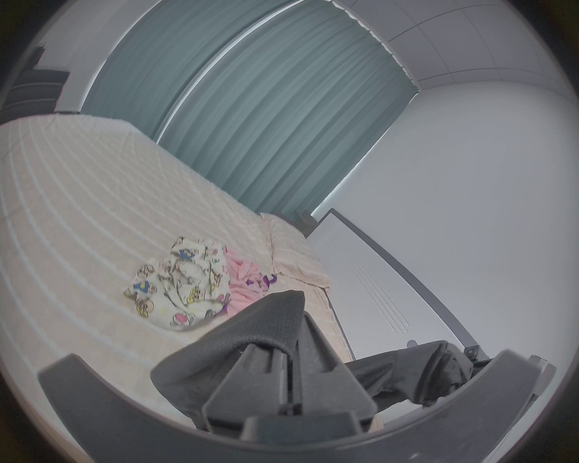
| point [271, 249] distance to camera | 35.9 inches |
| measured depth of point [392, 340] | 19.0 inches |
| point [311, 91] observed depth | 47.2 inches |
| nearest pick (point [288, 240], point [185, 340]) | point [185, 340] |
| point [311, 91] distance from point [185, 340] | 75.2 inches |
